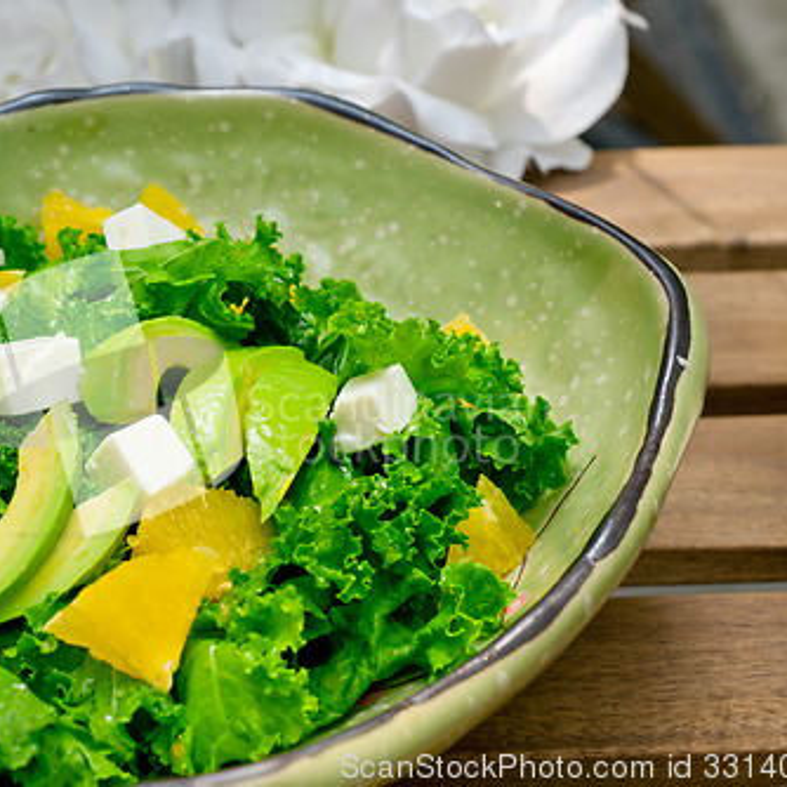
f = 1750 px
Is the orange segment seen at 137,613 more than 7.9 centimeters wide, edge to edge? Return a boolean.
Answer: false
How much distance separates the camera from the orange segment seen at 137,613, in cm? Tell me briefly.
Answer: Somewhere near 43.4 centimeters.
